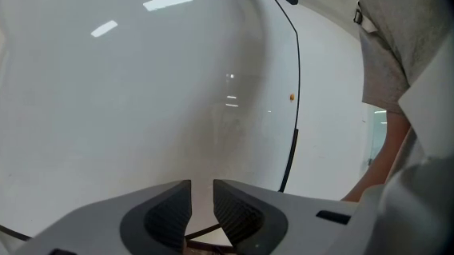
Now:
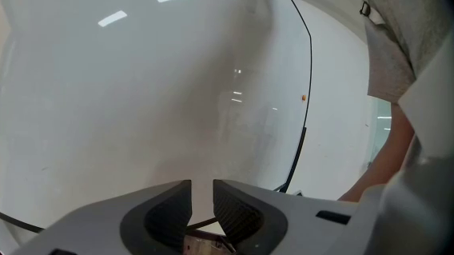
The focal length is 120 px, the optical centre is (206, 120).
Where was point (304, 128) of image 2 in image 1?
[295, 129]
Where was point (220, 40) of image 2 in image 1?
[170, 36]
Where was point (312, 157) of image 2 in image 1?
[308, 159]
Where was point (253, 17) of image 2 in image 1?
[219, 10]
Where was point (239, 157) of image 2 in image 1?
[209, 170]
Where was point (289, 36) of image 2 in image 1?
[270, 31]
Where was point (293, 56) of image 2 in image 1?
[276, 52]
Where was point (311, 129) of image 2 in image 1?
[305, 130]
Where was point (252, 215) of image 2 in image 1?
on the gripper
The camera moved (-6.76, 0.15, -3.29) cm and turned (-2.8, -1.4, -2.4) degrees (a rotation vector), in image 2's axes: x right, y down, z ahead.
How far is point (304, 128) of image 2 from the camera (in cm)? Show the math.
Same point in image 1: (295, 129)
Lens distortion: too large to triangulate
Depth ≈ 53.9 cm
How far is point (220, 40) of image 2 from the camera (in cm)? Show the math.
Same point in image 1: (170, 36)
Lens distortion: too large to triangulate
Depth ≈ 18.3 cm
